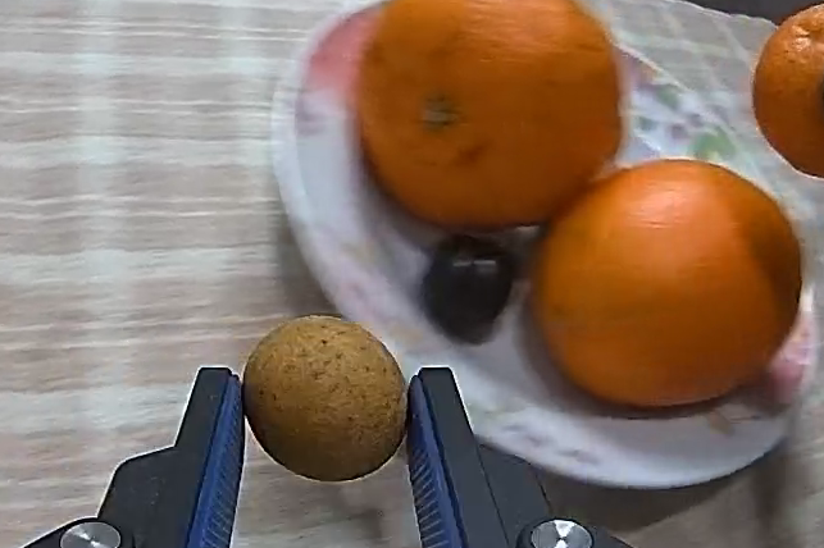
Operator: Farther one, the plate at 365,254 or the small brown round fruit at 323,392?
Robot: plate
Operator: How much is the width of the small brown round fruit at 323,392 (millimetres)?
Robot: 24
